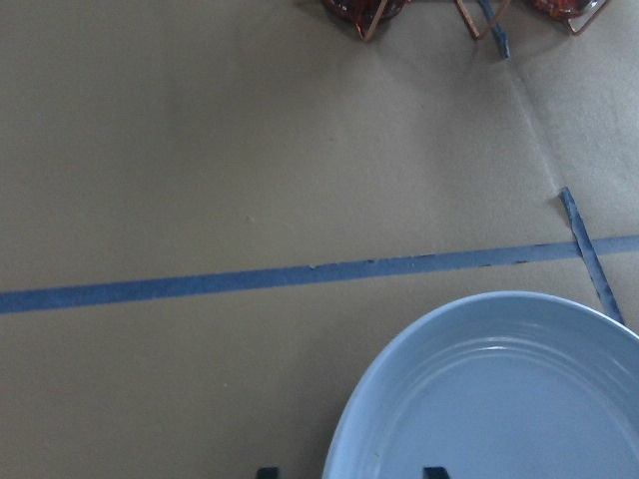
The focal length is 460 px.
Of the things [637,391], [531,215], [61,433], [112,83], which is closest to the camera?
[61,433]

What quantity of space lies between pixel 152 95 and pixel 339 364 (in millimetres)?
175

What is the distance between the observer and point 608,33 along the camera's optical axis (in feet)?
1.20

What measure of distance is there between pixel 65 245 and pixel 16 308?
3.3 centimetres

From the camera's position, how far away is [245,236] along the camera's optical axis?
23.4 centimetres

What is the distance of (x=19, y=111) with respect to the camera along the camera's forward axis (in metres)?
0.23

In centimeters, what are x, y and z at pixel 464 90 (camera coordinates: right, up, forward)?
(9.5, 10.0, 30.5)

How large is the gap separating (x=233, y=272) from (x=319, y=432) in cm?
8.3

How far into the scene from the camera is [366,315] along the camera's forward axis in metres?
0.23

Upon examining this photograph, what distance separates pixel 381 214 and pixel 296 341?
0.09m

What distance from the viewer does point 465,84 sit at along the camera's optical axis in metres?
0.31

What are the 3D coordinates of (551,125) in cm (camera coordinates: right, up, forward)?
(15.5, 7.8, 31.0)

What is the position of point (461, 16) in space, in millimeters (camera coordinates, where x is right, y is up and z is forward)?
(102, 162, 332)

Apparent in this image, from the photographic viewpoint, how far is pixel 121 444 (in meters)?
0.19

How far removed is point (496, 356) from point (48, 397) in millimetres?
200

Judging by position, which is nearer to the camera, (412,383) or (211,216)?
(412,383)

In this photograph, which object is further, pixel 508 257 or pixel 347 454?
pixel 508 257

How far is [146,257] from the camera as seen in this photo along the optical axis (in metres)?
0.22

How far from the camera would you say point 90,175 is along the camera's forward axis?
0.749ft

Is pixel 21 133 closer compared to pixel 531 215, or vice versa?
pixel 21 133

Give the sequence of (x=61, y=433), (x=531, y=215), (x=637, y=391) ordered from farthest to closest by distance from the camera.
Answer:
(x=531, y=215) > (x=637, y=391) > (x=61, y=433)

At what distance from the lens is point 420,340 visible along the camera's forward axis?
207mm

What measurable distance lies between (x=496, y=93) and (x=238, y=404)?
254 millimetres
